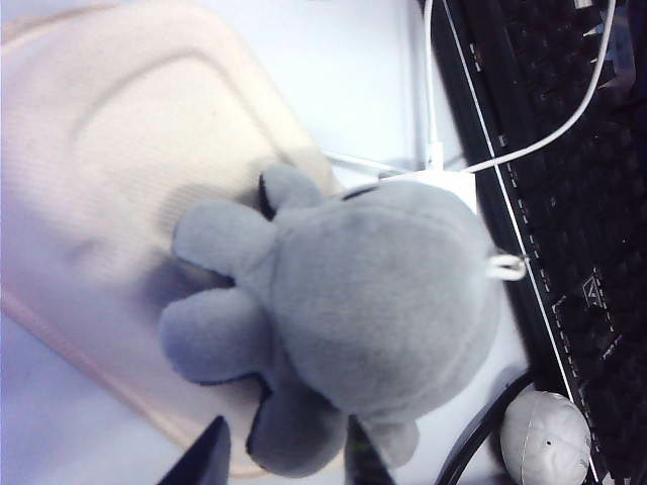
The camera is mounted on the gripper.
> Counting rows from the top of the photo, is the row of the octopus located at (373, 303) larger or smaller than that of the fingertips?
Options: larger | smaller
smaller
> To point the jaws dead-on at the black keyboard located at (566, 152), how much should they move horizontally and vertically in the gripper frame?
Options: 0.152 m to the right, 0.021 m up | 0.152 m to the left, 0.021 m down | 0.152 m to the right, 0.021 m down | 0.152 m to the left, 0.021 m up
0.152 m to the right, 0.021 m down
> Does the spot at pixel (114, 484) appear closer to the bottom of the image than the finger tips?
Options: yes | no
yes
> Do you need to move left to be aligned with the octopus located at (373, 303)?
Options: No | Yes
No
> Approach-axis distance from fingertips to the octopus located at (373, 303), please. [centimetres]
0.9 cm.
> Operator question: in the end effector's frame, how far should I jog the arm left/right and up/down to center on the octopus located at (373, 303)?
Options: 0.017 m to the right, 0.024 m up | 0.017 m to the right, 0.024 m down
0.017 m to the right, 0.024 m up
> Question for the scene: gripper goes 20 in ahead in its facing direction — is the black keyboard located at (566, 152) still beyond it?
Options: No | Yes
No
